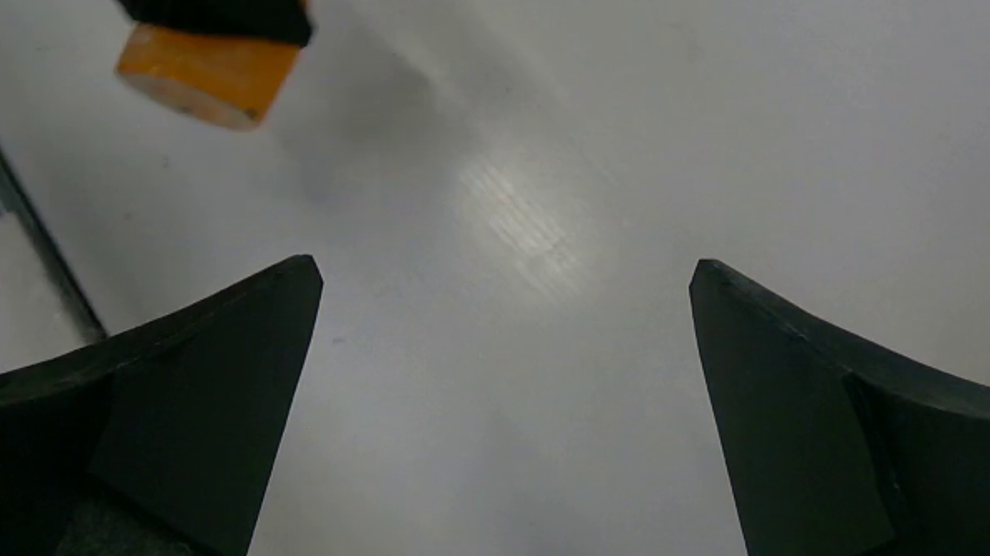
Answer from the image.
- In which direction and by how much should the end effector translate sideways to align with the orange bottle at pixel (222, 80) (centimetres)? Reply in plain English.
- Relative to the jaws, the side-to-side position of the orange bottle at pixel (222, 80) is 12.5 centimetres to the left.
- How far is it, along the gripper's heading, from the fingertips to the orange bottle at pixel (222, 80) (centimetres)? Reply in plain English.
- In the gripper's forward direction, the gap from the tips to the orange bottle at pixel (222, 80) measures 13.1 centimetres.
